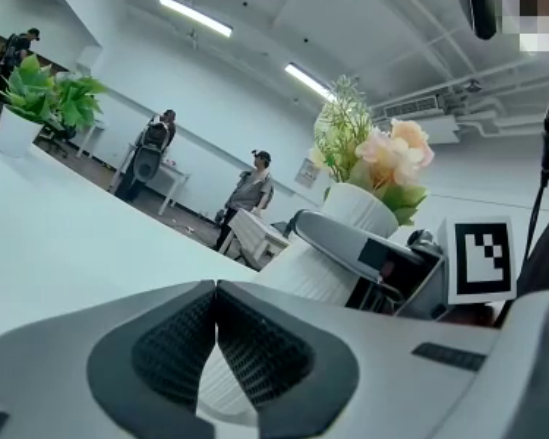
**Could you figure out which of the spot at pixel (117, 6) and the potted green plant seen at (41, 101) is farther away?
Options: the spot at pixel (117, 6) | the potted green plant seen at (41, 101)**
the spot at pixel (117, 6)

**Does the spot at pixel (114, 239) lie farther from the camera than the spot at pixel (300, 54)?
Options: No | Yes**
No

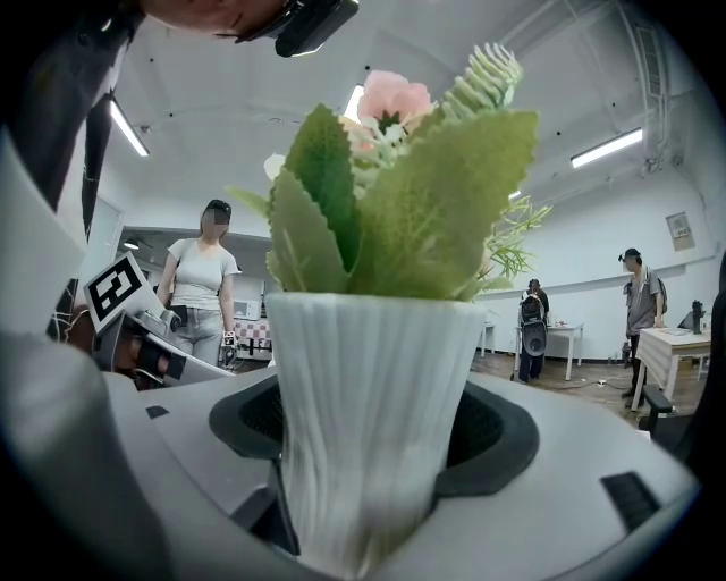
**Could you figure out which of the white ribbed vase seen at (369, 376) and the spot at pixel (260, 329) is farther away?
Options: the spot at pixel (260, 329) | the white ribbed vase seen at (369, 376)**
the spot at pixel (260, 329)

